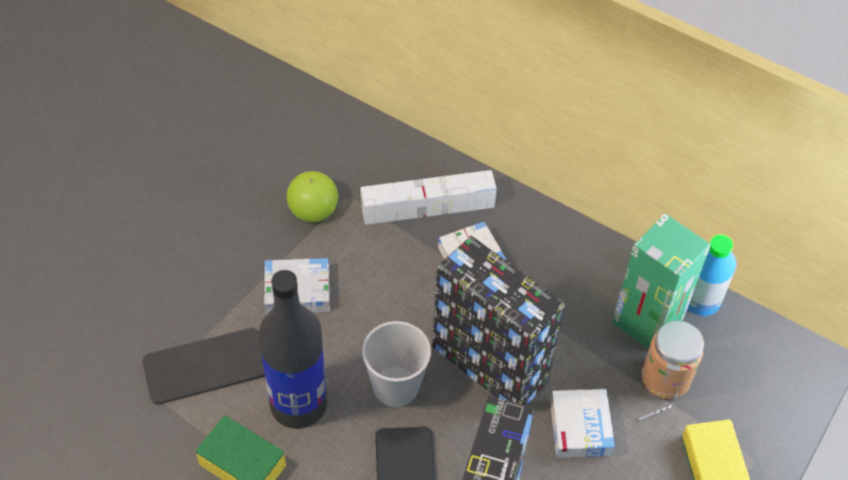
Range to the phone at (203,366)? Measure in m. 1.75
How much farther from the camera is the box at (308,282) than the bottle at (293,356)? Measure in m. 0.25
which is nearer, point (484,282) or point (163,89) point (484,282)
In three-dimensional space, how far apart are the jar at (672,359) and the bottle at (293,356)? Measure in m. 0.49
